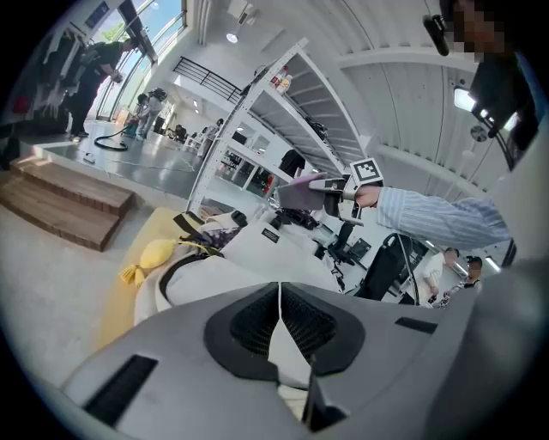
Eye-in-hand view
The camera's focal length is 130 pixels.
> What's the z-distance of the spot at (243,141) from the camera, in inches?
The spot at (243,141) sits about 33 inches away.
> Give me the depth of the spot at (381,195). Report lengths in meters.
About 0.25 meters.
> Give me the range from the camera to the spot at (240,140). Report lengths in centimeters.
The depth is 82 centimeters.
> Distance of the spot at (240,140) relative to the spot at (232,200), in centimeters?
They're about 44 centimeters apart.
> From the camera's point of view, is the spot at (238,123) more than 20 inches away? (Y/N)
Y
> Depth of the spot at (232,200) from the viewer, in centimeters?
It's 94 centimeters away.
